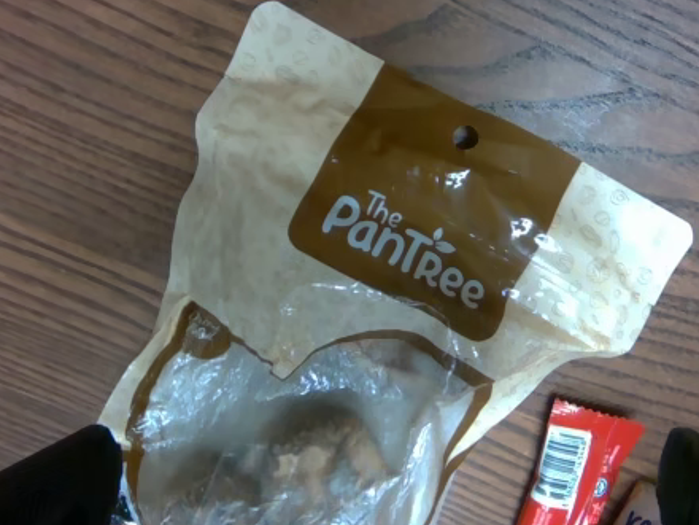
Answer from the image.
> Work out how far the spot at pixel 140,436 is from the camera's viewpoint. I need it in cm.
The depth is 19.6 cm.
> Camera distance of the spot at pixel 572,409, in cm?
It's about 18.2 cm away.
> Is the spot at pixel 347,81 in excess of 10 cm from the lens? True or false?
true
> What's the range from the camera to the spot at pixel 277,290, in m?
The camera is 0.162 m from the spot at pixel 277,290.
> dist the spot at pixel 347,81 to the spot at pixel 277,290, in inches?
Looks like 2.7 in.
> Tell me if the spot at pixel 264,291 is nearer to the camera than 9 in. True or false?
true
